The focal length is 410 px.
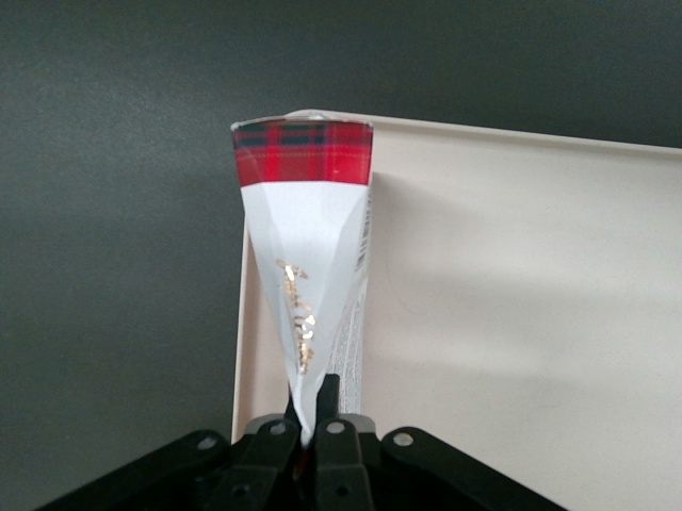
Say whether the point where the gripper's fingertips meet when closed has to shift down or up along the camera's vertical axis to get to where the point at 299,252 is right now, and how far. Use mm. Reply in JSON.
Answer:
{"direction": "up", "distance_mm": 55}

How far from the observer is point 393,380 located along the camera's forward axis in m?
0.250

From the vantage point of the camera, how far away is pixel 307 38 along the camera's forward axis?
0.228 metres

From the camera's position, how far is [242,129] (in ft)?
0.396

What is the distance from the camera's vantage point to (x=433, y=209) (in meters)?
0.239

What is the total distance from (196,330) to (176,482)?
158 mm

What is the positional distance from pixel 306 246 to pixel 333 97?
144 millimetres

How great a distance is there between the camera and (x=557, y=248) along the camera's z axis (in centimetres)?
24.4

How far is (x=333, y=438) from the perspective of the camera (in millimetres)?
112

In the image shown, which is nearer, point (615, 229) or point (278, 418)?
point (278, 418)

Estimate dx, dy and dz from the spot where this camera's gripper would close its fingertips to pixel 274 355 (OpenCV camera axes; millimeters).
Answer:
(-29, 3, 81)

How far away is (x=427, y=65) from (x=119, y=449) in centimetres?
29.4

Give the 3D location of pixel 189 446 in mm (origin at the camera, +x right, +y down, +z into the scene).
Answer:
(-40, 48, 107)

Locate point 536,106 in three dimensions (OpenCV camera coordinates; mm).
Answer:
(111, -89, 236)

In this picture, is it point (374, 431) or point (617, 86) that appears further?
point (617, 86)

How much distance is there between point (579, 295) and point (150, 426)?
27.3 centimetres

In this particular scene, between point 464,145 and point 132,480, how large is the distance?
21.8cm

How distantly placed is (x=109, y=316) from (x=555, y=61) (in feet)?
0.979

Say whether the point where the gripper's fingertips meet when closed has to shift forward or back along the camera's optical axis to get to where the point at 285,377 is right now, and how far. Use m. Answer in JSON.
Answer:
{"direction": "forward", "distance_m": 0.083}

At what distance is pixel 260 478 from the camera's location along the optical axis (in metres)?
0.088

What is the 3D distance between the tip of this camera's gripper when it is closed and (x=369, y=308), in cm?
8.8

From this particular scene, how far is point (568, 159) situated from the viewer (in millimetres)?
238

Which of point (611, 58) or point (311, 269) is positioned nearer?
point (311, 269)

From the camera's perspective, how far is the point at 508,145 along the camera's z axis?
237 millimetres

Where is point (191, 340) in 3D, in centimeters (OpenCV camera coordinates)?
(-9.2, 4.7, 24.7)
